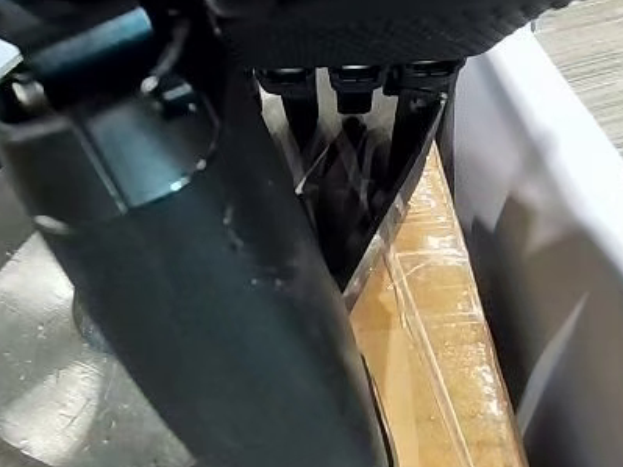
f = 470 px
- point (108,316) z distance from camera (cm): 6.4
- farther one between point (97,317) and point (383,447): point (383,447)
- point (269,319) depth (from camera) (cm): 6.9
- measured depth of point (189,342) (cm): 6.6
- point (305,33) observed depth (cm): 6.5
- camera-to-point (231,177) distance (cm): 6.1
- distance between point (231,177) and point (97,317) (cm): 2.7
